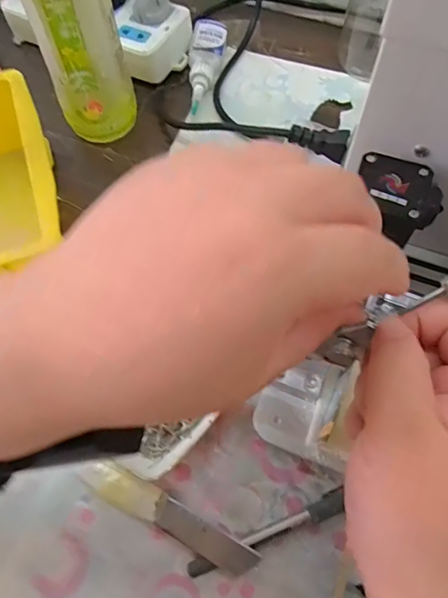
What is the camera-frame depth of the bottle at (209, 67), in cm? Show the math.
Edges: (212, 19), (192, 115)
Actual size across the view ≈ 9.6 cm
Size in pixels = sqrt((212 - 192)^2 + (115 - 19)^2) = 98 px
Focal length ≈ 460 px
Distance = focal length * actual size / size in pixels = 460 * 9.6 / 98 = 45.1 cm
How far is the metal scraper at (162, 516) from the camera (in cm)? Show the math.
Edges: (86, 467), (254, 566)
Actual size across the view ≈ 12.1 cm
Size in pixels = sqrt((254 - 86)^2 + (566 - 467)^2) = 195 px
Distance = focal length * actual size / size in pixels = 460 * 12.1 / 195 = 28.5 cm
